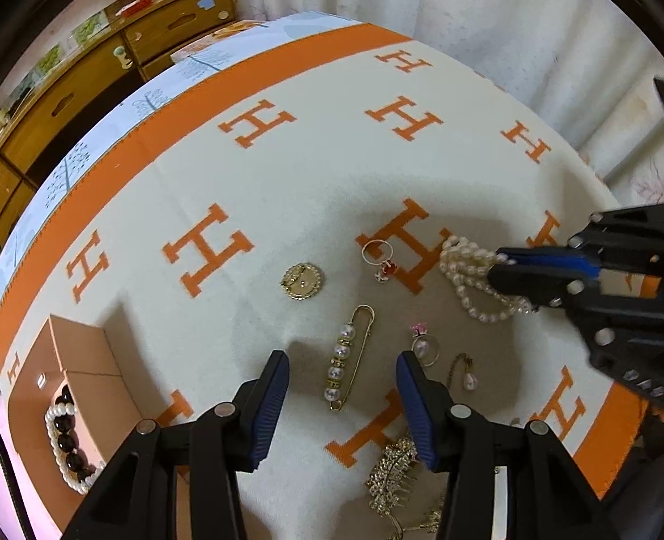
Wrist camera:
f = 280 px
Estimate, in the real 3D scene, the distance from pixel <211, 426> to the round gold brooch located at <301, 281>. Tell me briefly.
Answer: About 8.6 cm, straight-line.
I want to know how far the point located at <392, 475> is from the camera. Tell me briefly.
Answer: Roughly 10.5 cm from the viewpoint.
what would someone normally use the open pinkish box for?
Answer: it's for storing small things like jewelry.
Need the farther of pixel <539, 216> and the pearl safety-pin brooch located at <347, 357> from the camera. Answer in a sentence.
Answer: Pixel <539, 216> is more distant.
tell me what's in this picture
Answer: small pieces of jewelry are spread out on a white and orange cloth with h letters on it, with black robot grippers reaching in and an open pinkish box at the side.
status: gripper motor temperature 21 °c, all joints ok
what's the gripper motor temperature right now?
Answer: the gripper motor is at 21 °c.
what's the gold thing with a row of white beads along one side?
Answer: a safety pin with pearls
